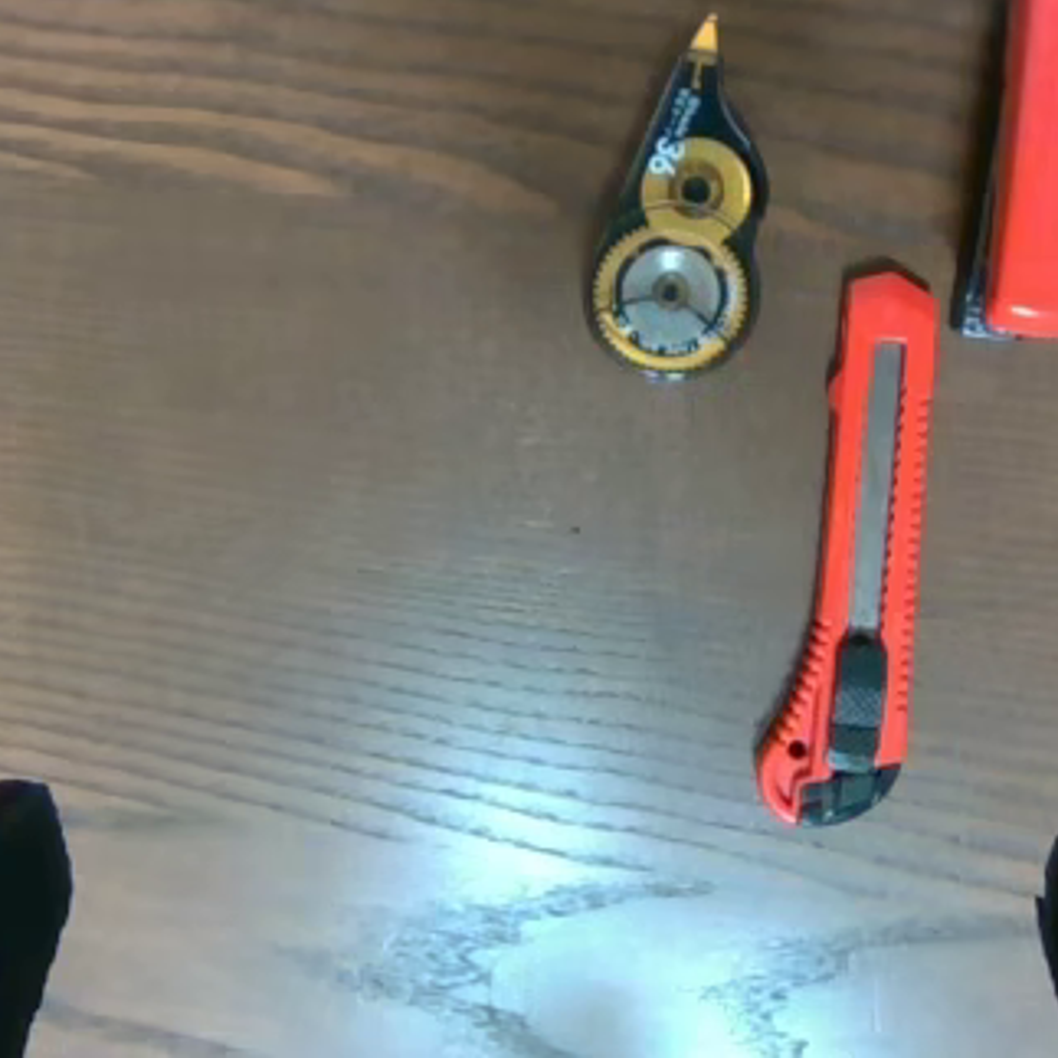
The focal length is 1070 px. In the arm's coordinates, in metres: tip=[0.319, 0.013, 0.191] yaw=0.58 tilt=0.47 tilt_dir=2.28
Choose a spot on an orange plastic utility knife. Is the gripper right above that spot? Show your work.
Orange plastic utility knife: pixel (863, 548)
Going straight down, the gripper lands at: (591, 598)
Offset right in the picture ≈ 0.073 m
Offset up in the picture ≈ 0.016 m
Picture right, in the arm's axes = (cos(yaw), sin(yaw)) = (cos(0.58), sin(0.58)) = (0.836, 0.548)
Picture up, in the arm's axes = (-sin(yaw), cos(yaw)) = (-0.548, 0.836)
Move = offset right × picture right + offset up × picture up = 0.073 × (0.836, 0.548) + 0.016 × (-0.548, 0.836) = (0.052, 0.053) m
Goal = tip + move = (0.319, 0.013) + (0.052, 0.053) = (0.371, 0.066) m
Length of the move = √(0.052² + 0.053²) = 0.074 m
Lined up (within 0.02 m)? 0.074 ≥ 0.02, so no
